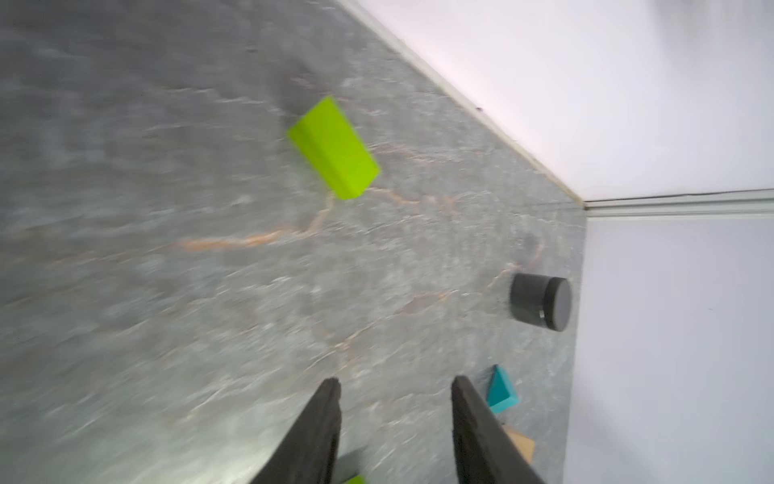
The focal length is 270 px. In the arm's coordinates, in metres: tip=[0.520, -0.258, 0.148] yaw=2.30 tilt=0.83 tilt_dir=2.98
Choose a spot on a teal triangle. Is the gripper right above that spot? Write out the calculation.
Teal triangle: at (501, 399)
Where the gripper would land: (274, 317)
Gap right in the picture ≈ 0.274 m
Gap up in the picture ≈ -0.140 m
Picture right, in the arm's axes = (cos(yaw), sin(yaw)) = (cos(2.30), sin(2.30)) = (-0.666, 0.746)
Picture up, in the arm's axes = (-sin(yaw), cos(yaw)) = (-0.746, -0.666)
Move = gap right × picture right + gap up × picture up = 0.274 × (-0.666, 0.746) + (-0.140) × (-0.746, -0.666) = (-0.078, 0.298) m
Target = tip + move = (0.520, -0.258) + (-0.078, 0.298) = (0.442, 0.040) m
Distance to move = √((-0.078)² + 0.298²) = 0.308 m
Lined up (within 0.02 m)? 0.308 ≥ 0.02, so no
